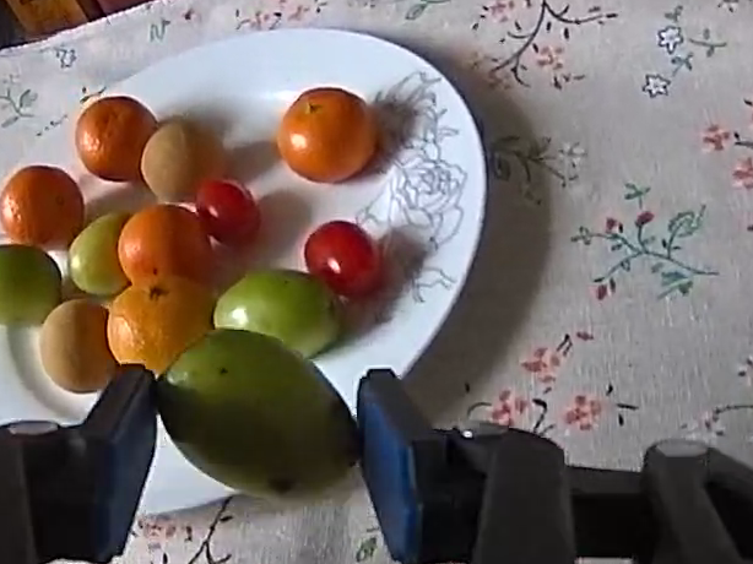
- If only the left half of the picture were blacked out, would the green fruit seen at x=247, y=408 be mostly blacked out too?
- yes
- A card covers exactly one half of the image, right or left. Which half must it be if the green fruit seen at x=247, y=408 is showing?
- right
